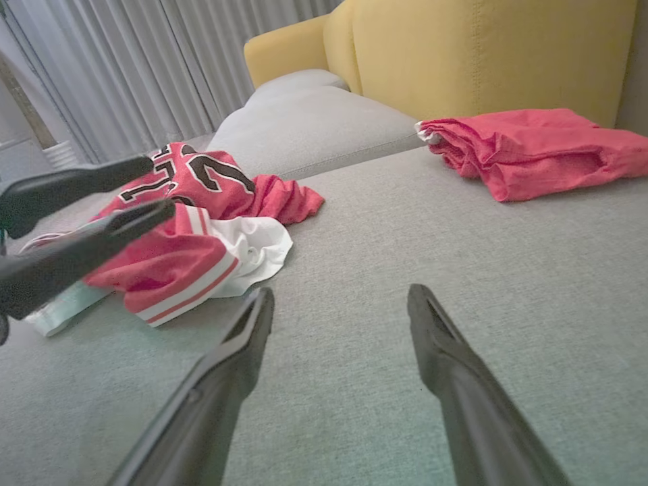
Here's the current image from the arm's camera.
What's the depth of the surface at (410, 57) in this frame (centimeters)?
approx. 81.2 cm
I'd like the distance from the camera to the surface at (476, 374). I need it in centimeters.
approx. 6.9 cm
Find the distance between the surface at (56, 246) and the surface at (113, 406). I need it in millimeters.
approx. 115 mm
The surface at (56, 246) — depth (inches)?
approx. 5.5 in
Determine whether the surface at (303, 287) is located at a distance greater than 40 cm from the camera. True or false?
false
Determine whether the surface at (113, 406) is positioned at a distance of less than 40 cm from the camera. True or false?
true
